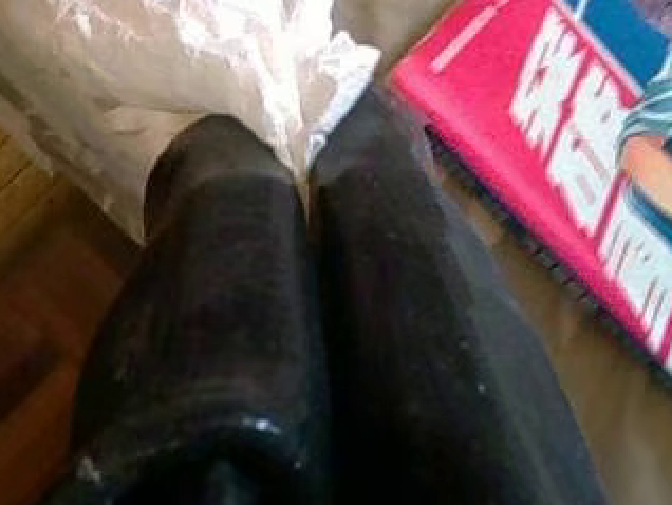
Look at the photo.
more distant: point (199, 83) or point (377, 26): Point (377, 26)
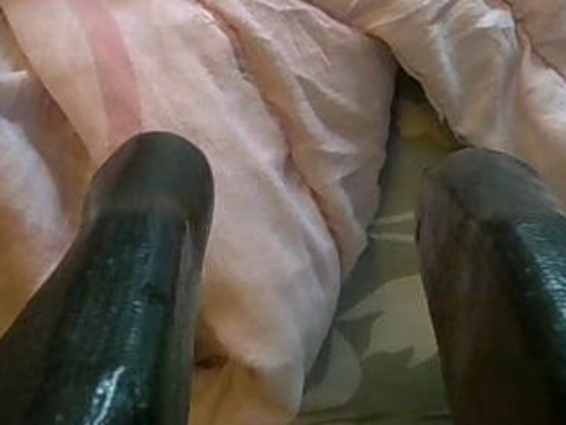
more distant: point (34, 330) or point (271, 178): Point (271, 178)
